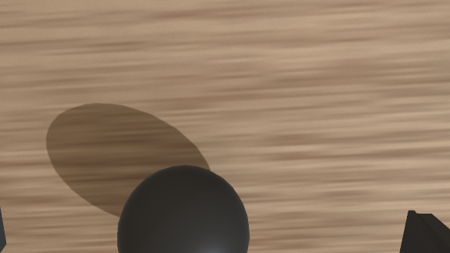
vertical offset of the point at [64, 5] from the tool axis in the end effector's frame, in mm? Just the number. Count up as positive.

36

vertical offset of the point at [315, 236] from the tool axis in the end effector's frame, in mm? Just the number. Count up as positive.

-82

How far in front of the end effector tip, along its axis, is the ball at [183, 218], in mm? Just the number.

49

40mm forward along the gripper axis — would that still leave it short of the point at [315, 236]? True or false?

True.

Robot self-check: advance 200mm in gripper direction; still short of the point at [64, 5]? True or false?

False.

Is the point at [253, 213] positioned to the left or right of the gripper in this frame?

right

